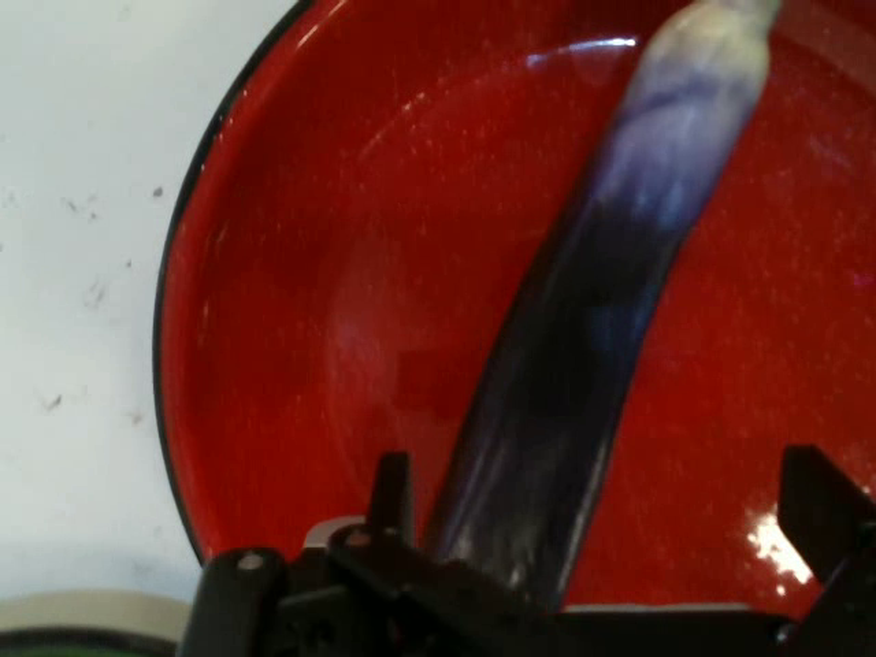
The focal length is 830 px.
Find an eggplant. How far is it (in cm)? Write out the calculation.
Location: (615, 273)
Opposite edges: (539, 256), (656, 302)
Size in pixels = √((656 − 539)² + (302 − 256)²) = 126 px
Physical size ≈ 3.2 cm
Depth = focal length × physical size ÷ size in pixels = 830 × 3.2 ÷ 126 = 21.1 cm
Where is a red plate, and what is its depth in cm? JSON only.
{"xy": [344, 273], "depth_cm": 23.8}
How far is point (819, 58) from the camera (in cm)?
21.9
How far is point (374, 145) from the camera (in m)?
0.233
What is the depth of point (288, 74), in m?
0.208
